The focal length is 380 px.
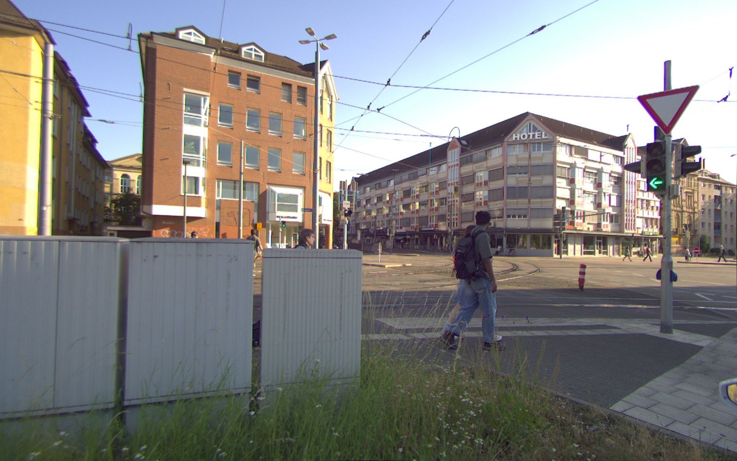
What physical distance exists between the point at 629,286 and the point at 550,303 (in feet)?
19.5

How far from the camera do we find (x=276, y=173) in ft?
116

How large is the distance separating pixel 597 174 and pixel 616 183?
12.0ft

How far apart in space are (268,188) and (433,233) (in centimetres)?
4152

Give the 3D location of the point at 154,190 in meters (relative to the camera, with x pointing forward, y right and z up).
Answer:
(29.67, -16.98, 3.22)

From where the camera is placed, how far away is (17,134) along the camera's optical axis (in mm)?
25277

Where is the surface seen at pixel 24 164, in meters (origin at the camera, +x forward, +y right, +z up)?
(25.50, -23.40, 4.41)

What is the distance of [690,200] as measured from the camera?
75591 mm

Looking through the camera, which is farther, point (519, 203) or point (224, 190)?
point (519, 203)

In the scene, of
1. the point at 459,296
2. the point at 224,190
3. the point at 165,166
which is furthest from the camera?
the point at 224,190

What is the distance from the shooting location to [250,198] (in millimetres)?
34304

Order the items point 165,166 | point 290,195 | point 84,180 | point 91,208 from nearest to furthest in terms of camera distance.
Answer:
point 165,166, point 290,195, point 84,180, point 91,208

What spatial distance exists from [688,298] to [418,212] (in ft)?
219

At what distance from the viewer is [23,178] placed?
25480mm

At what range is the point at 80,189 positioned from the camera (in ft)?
144

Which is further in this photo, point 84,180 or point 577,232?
point 577,232

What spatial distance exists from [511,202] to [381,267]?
41.3 metres

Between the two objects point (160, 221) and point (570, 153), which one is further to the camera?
point (570, 153)

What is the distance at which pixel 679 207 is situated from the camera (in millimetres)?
72919

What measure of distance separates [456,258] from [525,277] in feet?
39.2

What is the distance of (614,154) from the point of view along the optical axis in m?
61.5

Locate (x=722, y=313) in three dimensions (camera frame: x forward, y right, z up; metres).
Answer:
(8.19, 7.62, -1.66)

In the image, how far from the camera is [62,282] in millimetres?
2389
